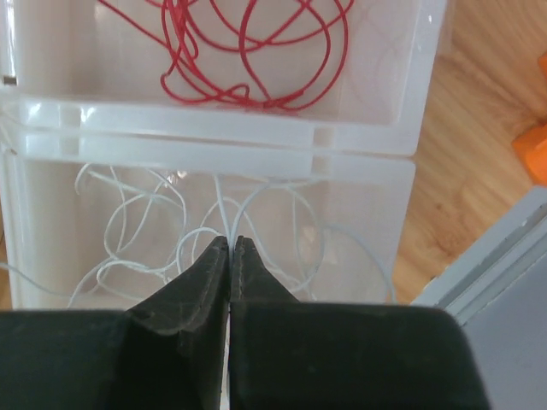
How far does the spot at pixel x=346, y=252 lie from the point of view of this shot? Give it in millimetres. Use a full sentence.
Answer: The spot at pixel x=346, y=252 is at a depth of 160 mm.
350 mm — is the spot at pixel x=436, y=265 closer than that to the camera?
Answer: Yep.
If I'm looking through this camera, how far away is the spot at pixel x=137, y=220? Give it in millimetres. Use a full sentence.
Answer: In camera coordinates, the spot at pixel x=137, y=220 has a depth of 209 mm.
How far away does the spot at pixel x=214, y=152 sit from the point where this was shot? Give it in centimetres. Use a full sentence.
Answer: The spot at pixel x=214, y=152 appears at a camera distance of 12.9 cm.
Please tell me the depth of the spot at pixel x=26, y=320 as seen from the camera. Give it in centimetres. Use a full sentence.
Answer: The spot at pixel x=26, y=320 lies at roughly 3.2 cm from the camera.
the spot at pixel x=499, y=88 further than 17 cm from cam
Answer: Yep.
